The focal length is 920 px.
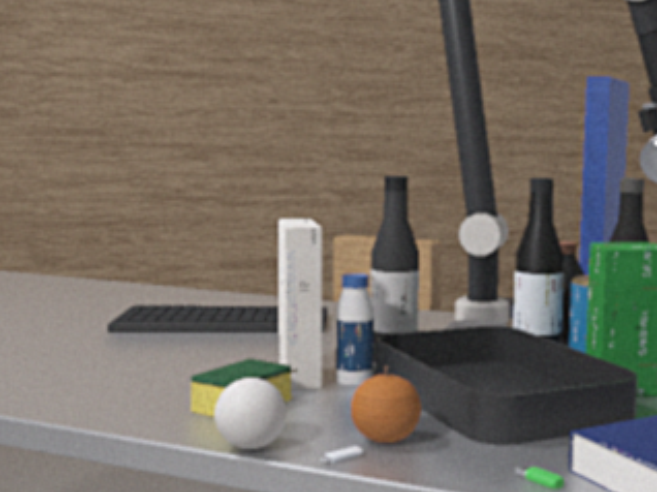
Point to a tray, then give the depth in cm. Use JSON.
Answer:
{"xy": [509, 373], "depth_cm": 108.0}

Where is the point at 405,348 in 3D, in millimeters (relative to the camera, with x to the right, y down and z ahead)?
(93, 123, 1101)

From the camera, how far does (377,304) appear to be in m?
1.14

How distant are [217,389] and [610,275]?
1.400 ft

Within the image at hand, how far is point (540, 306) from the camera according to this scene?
3.642 feet

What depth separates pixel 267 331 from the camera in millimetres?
1327

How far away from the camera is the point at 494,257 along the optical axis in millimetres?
1359

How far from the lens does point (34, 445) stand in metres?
0.94

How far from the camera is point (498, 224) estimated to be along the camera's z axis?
1344 millimetres

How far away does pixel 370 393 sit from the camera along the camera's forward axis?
32.75 inches

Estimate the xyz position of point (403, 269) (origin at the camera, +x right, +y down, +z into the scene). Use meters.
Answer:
(0.092, 0.030, 1.124)

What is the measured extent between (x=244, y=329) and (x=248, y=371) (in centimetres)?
36.3

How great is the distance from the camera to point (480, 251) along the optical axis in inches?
52.95

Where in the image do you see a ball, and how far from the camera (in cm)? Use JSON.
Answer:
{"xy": [251, 414], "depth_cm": 81.2}
